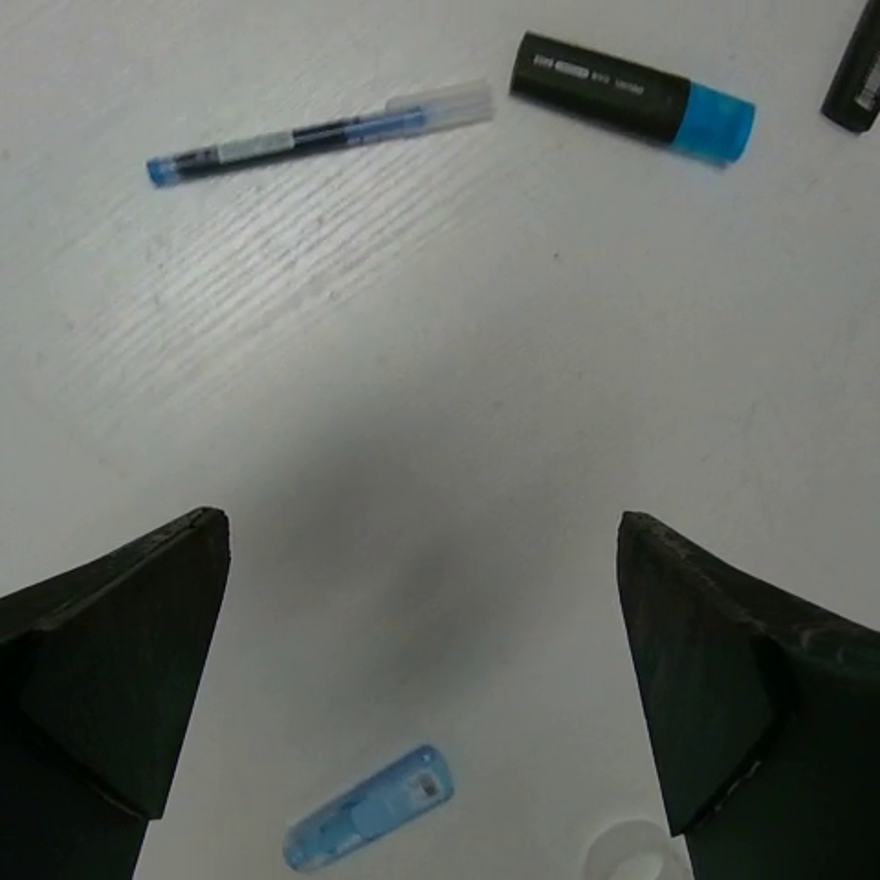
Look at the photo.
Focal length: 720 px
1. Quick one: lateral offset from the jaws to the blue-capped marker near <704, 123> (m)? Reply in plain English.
The left-right offset of the blue-capped marker near <704, 123> with respect to the end effector is 0.114 m to the right.
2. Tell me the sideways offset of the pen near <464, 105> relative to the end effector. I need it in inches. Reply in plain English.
To be in line with the pen near <464, 105>, the fingertips should slide 0.5 in to the right.
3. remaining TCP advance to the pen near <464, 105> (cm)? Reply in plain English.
The forward offset of the pen near <464, 105> from the gripper's fingertips along the approach axis is 21.9 cm.
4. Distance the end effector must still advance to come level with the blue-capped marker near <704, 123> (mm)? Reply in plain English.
Looking down the gripper's axis, the fingertips are behind the blue-capped marker near <704, 123> by 217 mm.
